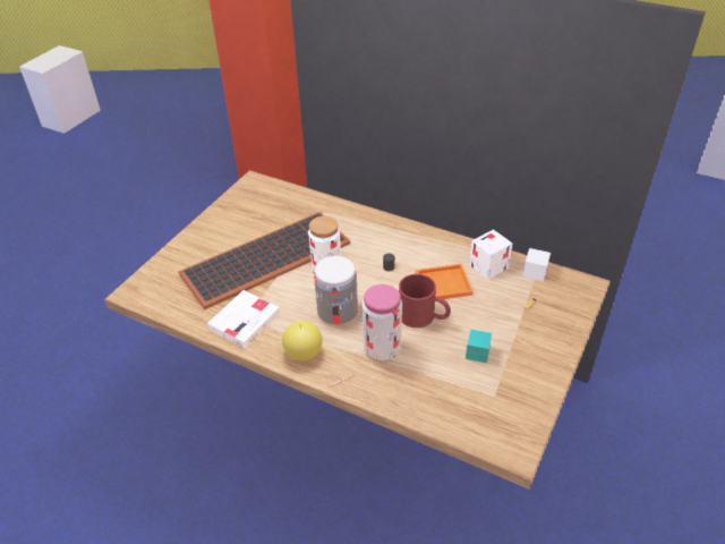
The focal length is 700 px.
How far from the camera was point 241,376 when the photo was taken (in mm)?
2114

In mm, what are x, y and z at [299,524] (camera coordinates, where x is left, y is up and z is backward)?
(159, -638, -1761)

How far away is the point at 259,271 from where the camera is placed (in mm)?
1483

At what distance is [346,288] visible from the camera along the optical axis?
1320 mm

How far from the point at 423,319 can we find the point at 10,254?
1860mm

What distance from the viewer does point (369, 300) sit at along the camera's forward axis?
4.050 feet

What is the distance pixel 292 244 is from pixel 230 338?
290 mm

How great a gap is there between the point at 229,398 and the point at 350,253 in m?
0.75

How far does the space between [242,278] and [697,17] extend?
3.379ft

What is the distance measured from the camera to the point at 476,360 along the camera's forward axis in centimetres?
130.8

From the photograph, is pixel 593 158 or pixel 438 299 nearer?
pixel 438 299

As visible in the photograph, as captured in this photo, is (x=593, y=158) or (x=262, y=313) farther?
(x=593, y=158)

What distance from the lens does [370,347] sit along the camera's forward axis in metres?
1.29

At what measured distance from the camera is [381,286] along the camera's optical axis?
1262mm

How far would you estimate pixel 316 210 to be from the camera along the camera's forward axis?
166.2cm

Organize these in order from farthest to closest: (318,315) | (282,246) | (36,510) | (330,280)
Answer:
(36,510)
(282,246)
(318,315)
(330,280)

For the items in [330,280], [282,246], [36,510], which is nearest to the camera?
[330,280]

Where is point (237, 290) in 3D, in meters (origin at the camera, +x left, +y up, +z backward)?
(0.260, -0.039, -1.444)

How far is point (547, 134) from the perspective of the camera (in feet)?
5.34

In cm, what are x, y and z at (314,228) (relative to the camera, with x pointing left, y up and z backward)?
(9.8, 8.8, -141.0)

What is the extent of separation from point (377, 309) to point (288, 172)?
1.55 metres

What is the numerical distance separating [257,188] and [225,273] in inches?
13.04

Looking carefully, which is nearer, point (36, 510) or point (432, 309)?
point (432, 309)
